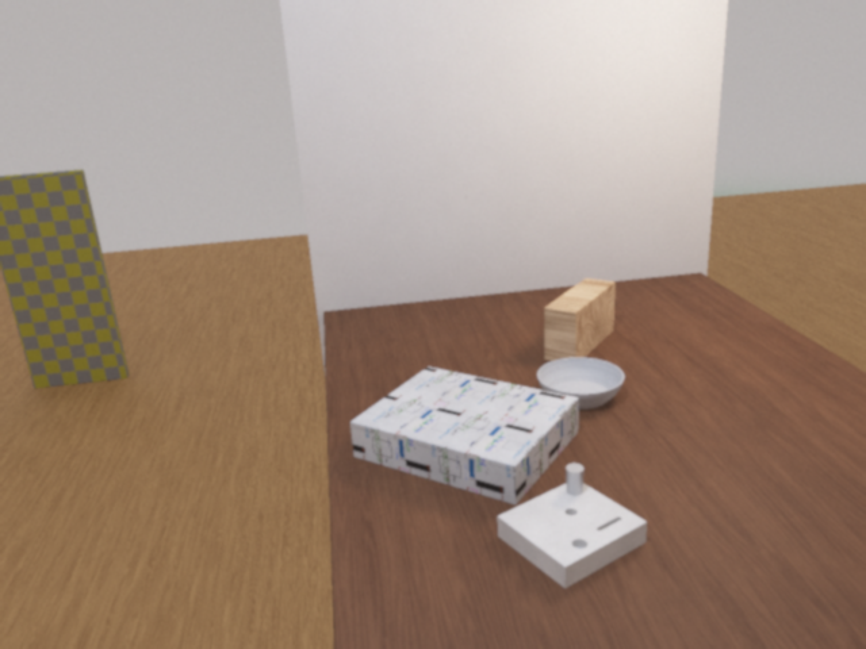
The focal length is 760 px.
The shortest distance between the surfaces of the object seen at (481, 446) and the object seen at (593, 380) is 1.3 in.
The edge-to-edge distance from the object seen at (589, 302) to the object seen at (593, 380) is 1.6 in.
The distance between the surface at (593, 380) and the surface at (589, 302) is 4.8 in.
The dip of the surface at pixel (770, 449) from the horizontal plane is 0°.
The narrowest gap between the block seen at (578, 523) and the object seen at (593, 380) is 6.6 in.
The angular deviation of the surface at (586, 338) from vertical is 0°.
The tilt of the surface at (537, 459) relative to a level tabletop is 90°.
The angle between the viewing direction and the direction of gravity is 69°.
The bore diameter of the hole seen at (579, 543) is 0.5 in.
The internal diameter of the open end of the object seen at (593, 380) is 4.0 in.
